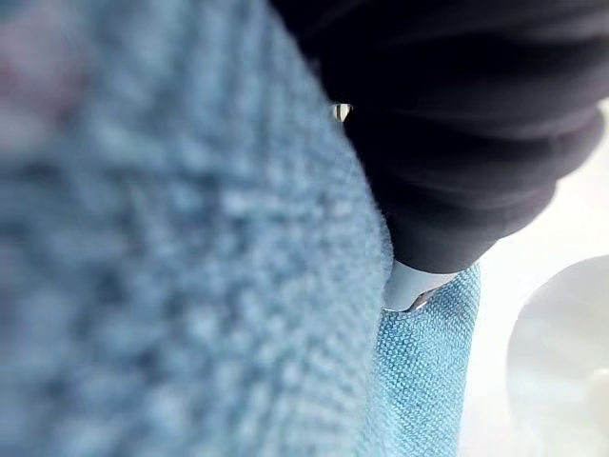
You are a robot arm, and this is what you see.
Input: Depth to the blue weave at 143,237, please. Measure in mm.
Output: 33 mm
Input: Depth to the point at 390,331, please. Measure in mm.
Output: 97 mm
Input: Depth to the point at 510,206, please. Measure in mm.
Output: 60 mm
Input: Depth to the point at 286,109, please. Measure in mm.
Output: 43 mm
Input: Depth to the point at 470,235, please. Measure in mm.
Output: 67 mm
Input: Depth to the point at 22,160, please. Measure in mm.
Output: 28 mm
